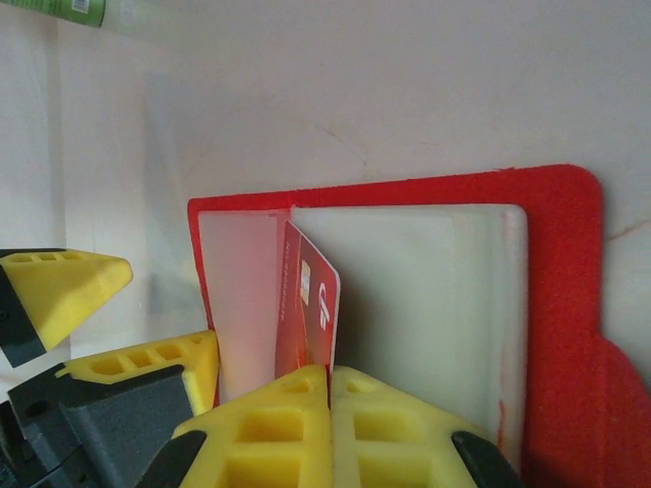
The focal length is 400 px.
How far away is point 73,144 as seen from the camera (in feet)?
1.598

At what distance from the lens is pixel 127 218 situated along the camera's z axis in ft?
0.992

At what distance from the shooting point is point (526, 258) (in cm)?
7.6

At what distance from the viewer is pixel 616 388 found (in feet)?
0.214

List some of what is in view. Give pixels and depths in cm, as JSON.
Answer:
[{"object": "thin red credit card", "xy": [308, 305], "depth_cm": 11.3}, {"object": "flat red card holder", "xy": [556, 305], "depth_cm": 7.2}]

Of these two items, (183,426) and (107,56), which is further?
(107,56)

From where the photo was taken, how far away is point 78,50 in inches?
17.20

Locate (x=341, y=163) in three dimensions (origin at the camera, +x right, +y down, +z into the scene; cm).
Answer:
(0.5, -2.4, 11.7)

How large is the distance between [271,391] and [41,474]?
0.097 metres

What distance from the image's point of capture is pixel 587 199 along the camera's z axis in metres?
0.068

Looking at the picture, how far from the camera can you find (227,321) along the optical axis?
170 millimetres

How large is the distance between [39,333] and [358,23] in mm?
224

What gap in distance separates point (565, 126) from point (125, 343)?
13.45 inches

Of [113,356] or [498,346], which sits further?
[113,356]

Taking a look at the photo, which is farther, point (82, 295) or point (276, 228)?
point (82, 295)

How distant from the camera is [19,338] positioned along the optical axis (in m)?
0.209

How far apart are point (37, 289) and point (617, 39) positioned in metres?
0.252

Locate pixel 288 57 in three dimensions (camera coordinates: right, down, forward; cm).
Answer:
(-1.2, -6.3, 13.5)
